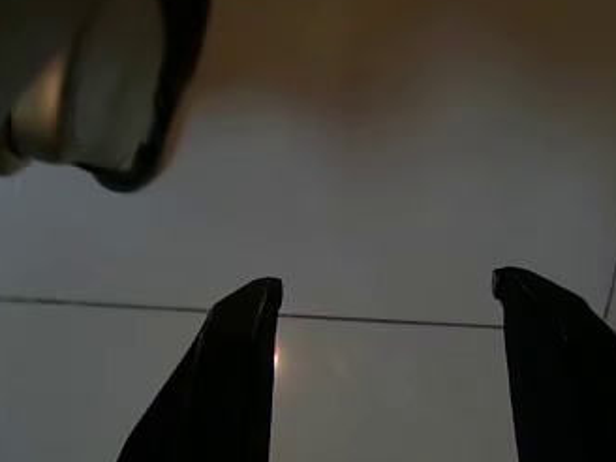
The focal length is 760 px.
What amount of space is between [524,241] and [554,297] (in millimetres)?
574

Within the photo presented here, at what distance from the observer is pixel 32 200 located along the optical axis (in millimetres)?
584

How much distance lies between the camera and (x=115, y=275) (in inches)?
24.00

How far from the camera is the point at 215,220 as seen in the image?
60.5 centimetres

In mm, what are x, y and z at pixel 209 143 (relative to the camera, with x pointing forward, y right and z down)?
(584, -75, -68)

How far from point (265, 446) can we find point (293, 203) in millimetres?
523

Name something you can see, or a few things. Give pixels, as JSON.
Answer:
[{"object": "floor tiles", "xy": [440, 124]}]

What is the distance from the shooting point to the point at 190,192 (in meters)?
0.595

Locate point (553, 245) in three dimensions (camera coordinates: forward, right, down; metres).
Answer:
(0.653, 0.213, 0.012)

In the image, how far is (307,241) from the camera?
62.0cm

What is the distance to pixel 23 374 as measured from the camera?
2.055 ft

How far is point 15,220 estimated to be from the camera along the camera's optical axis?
0.588 meters

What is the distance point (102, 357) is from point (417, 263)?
271 mm

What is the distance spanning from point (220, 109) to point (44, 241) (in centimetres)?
17.1

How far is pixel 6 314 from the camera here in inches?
24.01
